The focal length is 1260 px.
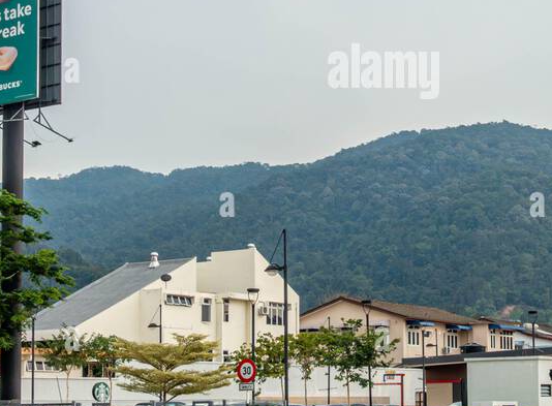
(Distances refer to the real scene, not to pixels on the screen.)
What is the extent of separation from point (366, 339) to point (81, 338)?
16.2 metres

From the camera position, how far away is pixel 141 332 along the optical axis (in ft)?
266

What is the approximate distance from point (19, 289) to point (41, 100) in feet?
18.2

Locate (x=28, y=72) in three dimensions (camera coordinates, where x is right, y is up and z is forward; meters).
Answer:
(-7.20, 3.82, 37.33)

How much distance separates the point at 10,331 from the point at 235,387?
4340cm

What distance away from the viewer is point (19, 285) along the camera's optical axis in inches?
1508

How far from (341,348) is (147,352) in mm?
12931

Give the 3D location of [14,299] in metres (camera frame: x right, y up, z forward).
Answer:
(-7.41, -2.71, 36.96)

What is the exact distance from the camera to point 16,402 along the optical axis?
31.2m

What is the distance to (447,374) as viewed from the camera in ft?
203

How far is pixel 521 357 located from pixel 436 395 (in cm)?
1998

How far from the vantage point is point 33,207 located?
3882cm

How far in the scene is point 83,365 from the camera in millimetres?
70890

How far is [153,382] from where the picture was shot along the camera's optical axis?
192 feet

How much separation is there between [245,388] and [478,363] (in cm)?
3098

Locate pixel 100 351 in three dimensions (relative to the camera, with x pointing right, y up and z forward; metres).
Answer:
(-9.30, -7.91, 69.03)

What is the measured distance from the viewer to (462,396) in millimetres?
62173

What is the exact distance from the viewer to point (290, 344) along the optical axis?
2907 inches
